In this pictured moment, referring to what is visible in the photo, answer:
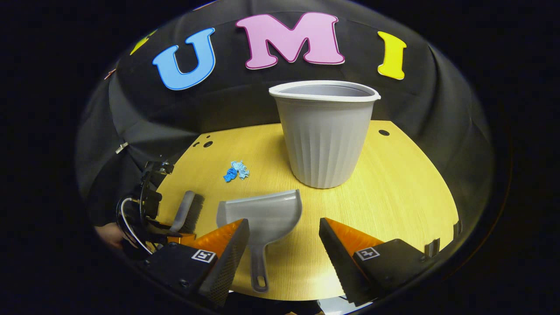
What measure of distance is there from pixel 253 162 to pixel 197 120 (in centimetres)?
42.3

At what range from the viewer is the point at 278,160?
1.470 feet

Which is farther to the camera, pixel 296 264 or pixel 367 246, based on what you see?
pixel 296 264

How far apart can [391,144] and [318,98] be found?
0.440m

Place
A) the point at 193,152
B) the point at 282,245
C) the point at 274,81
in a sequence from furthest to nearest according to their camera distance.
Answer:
the point at 193,152, the point at 274,81, the point at 282,245

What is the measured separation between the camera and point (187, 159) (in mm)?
534

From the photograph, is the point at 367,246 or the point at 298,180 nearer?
the point at 367,246

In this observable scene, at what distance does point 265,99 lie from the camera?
50.9 cm

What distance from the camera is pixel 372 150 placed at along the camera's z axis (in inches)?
15.82

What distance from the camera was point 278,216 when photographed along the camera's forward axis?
291mm

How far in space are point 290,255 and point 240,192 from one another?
22.8 cm

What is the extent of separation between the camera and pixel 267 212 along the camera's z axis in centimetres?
30.3

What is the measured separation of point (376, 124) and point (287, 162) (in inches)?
18.55

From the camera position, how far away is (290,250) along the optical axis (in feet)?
0.748

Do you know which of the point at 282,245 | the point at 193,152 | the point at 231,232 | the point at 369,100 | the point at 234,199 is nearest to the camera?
the point at 231,232

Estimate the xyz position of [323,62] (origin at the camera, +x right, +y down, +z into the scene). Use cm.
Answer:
(14.9, -39.2, 35.7)

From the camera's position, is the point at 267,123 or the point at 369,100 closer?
the point at 369,100

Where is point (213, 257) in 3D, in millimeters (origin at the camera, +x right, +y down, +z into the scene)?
(-45, 72, 62)

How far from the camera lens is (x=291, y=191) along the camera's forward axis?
0.330 metres

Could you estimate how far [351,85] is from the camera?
265mm

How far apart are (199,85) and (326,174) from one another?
1.982 ft

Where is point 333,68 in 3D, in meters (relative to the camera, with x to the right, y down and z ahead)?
(0.189, -0.379, 0.371)

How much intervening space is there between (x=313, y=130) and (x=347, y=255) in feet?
0.668
